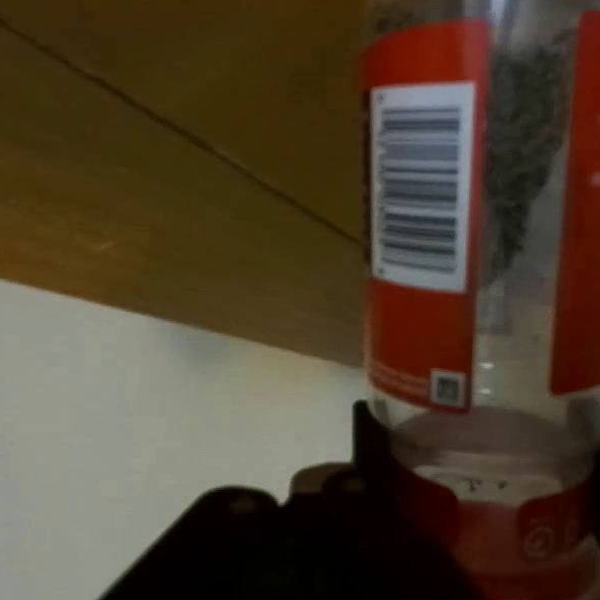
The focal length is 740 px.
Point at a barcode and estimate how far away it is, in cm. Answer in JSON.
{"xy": [421, 114], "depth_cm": 11.9}
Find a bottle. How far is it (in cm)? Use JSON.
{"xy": [515, 64], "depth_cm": 11.1}
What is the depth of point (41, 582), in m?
0.56
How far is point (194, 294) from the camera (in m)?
0.31
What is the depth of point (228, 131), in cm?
21.7
